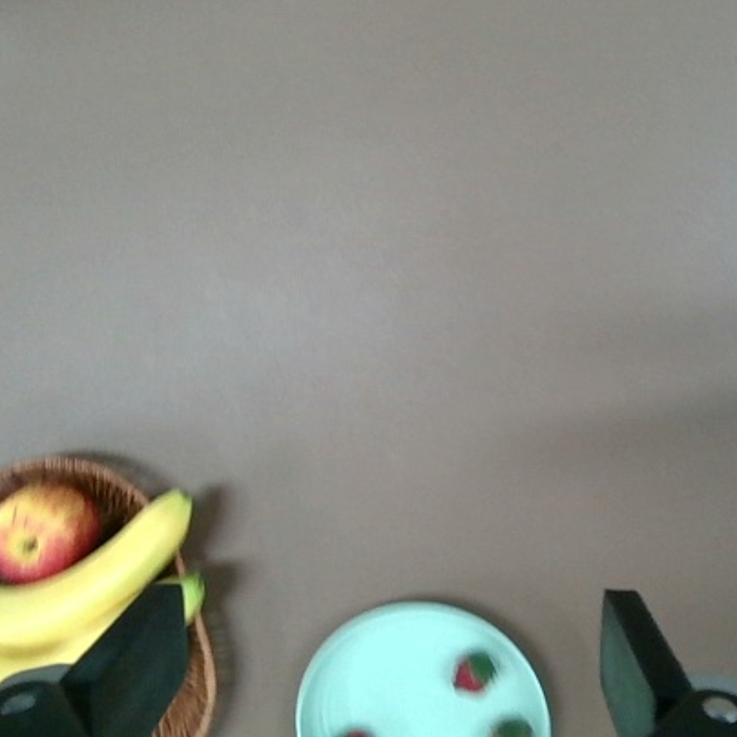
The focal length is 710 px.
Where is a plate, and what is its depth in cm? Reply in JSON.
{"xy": [400, 694], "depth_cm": 57.1}
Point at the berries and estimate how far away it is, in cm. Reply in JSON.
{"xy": [475, 670], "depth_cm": 54.8}
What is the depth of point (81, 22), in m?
0.554
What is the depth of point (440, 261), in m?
0.551
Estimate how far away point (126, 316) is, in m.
0.567
